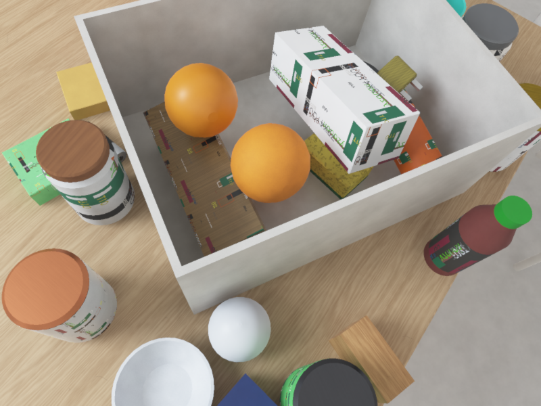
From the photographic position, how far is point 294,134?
410mm

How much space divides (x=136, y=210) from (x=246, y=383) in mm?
253

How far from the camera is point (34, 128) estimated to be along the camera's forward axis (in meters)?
0.555

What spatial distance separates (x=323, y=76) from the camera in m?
0.454

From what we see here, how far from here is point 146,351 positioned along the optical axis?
0.430 meters

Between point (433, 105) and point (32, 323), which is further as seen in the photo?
point (433, 105)

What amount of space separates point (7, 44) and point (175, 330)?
0.497 metres

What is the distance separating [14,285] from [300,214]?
32.2cm

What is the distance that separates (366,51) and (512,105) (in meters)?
0.268

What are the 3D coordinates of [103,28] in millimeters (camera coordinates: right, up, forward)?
(-180, 188, 439)

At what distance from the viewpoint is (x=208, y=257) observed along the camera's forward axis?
328mm

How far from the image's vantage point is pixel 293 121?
59.4 centimetres

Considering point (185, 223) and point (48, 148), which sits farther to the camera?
point (185, 223)

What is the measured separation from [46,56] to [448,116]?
579mm

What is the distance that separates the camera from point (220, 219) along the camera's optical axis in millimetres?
438

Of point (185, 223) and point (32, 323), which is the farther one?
point (185, 223)

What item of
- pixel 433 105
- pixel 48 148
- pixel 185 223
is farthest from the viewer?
pixel 433 105

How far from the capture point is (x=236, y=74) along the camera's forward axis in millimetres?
601

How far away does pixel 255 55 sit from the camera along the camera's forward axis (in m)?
0.585

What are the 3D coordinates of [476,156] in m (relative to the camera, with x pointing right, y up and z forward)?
(0.210, 0.047, 0.416)

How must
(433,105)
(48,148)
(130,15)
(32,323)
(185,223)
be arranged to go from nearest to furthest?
(32,323) → (48,148) → (130,15) → (185,223) → (433,105)

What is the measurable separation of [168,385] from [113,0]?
1.942ft

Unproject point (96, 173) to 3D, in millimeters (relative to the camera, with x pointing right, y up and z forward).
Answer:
(-175, 30, 410)
